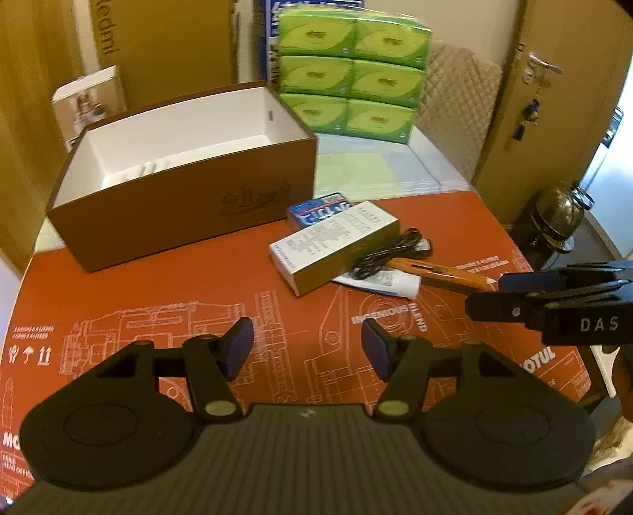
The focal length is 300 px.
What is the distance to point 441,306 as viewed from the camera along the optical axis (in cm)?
32.0

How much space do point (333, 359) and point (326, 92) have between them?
455 mm

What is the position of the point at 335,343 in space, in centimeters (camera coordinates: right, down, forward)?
(2.8, 9.3, 29.0)

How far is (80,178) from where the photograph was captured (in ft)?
1.132

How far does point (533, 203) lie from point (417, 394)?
1447 mm

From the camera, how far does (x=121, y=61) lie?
17.39 inches

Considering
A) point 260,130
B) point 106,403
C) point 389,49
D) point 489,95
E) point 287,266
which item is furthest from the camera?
point 489,95

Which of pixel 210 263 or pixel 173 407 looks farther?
pixel 210 263

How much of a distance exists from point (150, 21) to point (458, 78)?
82.0cm

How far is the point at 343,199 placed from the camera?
1.285 feet

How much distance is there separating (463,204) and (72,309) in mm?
610

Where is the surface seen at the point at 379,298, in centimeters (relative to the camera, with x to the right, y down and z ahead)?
(8.1, 5.3, 32.7)

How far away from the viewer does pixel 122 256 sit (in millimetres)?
332

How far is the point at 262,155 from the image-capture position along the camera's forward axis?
1.021 feet

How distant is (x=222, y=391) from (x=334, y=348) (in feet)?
0.764

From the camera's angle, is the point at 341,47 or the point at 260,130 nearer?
the point at 341,47

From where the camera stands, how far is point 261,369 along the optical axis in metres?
0.269

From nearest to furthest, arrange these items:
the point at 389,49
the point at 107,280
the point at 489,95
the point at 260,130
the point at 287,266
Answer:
1. the point at 287,266
2. the point at 107,280
3. the point at 389,49
4. the point at 260,130
5. the point at 489,95

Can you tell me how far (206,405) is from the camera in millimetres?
61

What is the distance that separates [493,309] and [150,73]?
0.697m

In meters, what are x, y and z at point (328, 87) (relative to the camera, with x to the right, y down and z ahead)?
(0.037, -0.302, 0.483)

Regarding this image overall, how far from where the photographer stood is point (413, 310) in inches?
12.46

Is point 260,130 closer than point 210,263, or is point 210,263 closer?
point 210,263
